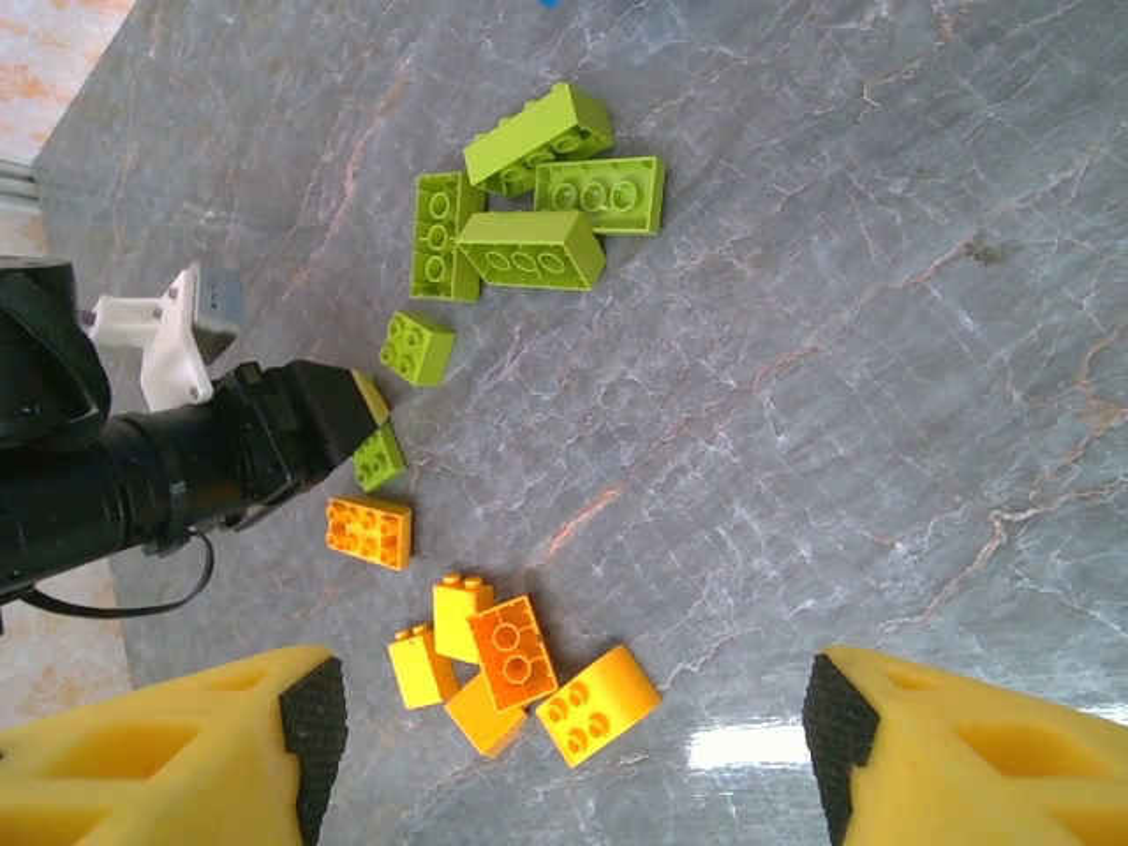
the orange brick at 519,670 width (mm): 32
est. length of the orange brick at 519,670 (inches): 1.9
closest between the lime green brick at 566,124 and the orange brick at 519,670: lime green brick
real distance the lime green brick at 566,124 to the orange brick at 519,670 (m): 0.256
